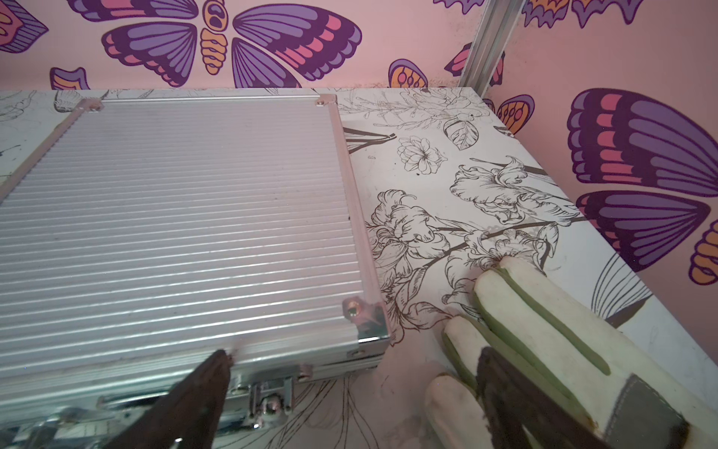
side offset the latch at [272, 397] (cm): 4 to the left
